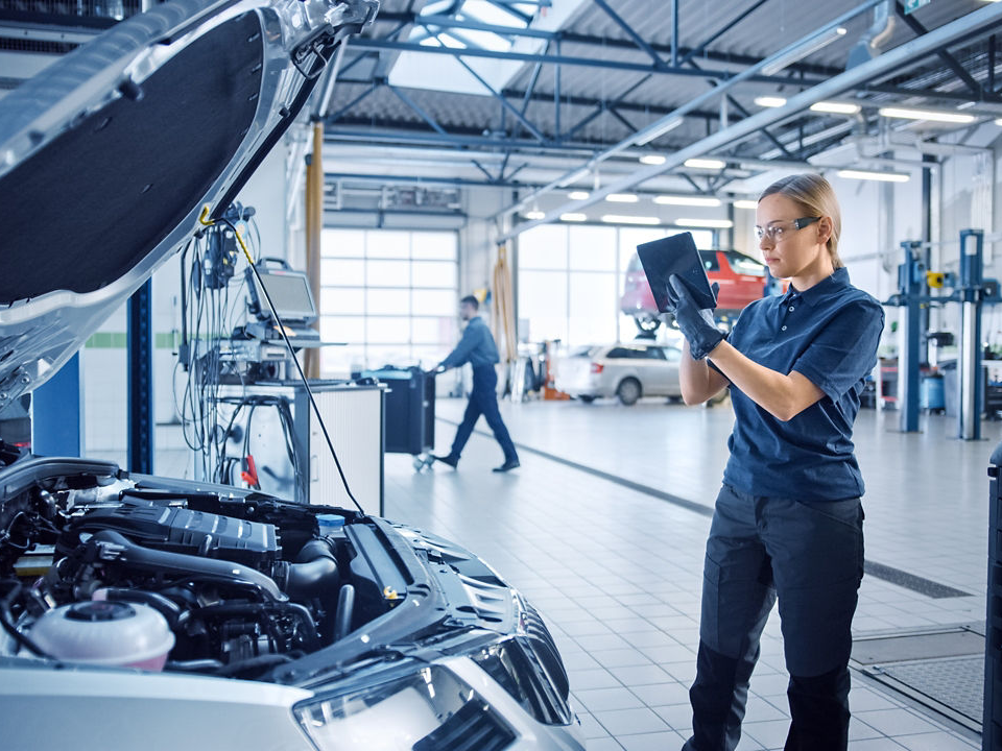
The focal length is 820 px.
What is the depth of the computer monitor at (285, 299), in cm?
456.2
